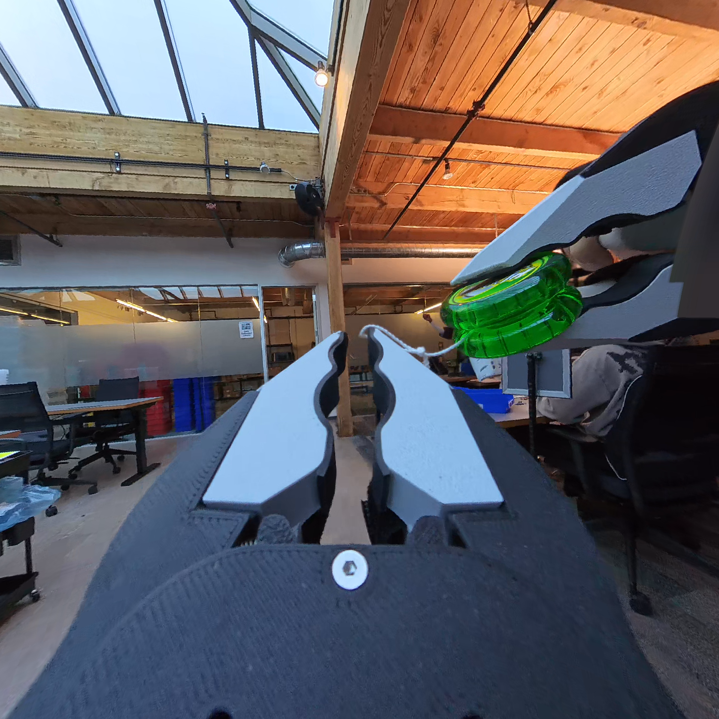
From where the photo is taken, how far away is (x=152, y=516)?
0.06 m

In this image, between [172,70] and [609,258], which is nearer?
[609,258]

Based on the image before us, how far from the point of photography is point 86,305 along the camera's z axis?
460.2cm

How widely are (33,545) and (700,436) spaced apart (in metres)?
3.54

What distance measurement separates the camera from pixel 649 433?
1.18 m

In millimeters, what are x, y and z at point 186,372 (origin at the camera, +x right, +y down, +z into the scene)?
(-2784, 202, 4849)

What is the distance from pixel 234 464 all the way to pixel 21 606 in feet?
7.32

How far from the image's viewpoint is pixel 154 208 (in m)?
4.46

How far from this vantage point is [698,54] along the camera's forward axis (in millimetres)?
2607

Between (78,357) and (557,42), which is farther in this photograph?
(78,357)

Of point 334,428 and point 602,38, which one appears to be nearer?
point 602,38

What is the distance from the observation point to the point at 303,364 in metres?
0.11

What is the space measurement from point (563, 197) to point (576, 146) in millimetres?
4662

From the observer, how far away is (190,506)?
2.51 inches

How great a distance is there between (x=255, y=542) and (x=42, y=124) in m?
5.50

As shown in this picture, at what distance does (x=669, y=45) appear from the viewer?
2512mm

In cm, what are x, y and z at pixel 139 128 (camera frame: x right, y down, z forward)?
(-260.3, -272.7, 356.3)
